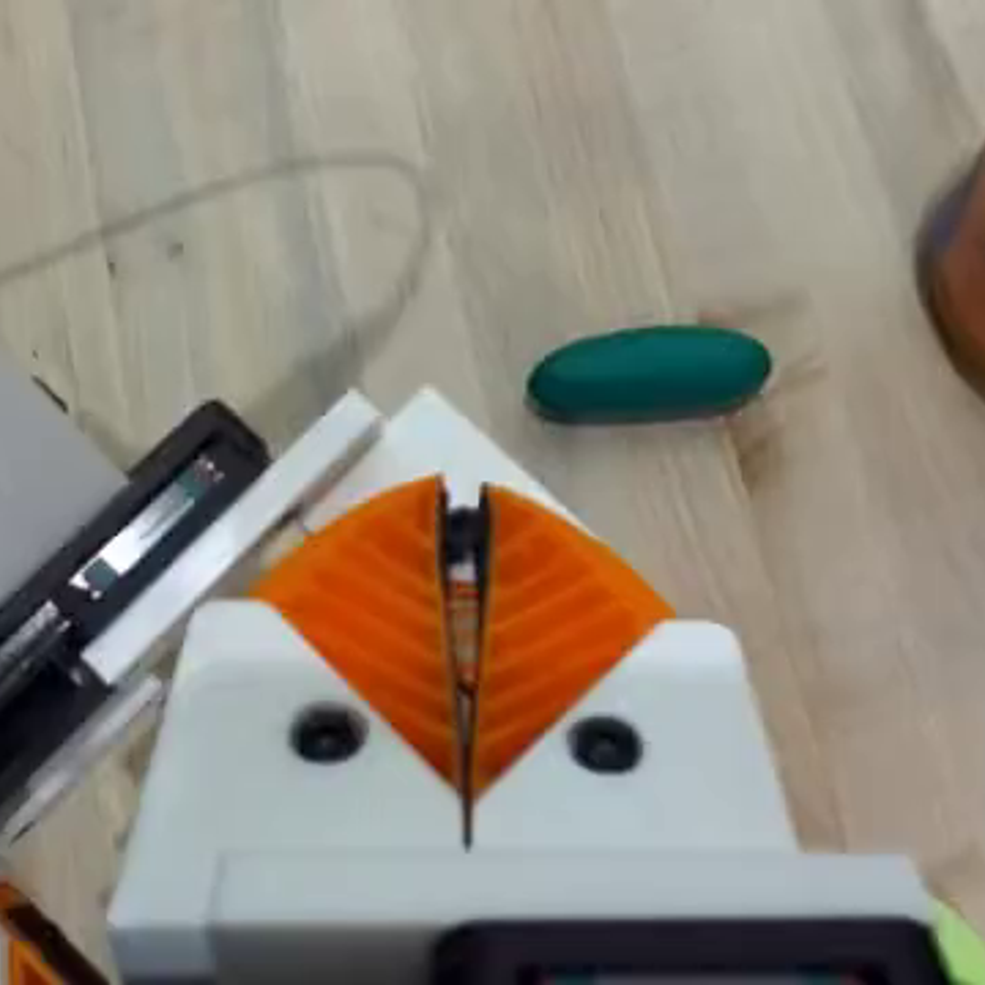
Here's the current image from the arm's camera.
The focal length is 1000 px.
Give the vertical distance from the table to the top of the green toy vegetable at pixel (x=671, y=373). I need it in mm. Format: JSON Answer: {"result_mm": 31}
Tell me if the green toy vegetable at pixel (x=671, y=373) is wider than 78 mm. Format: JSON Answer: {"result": false}
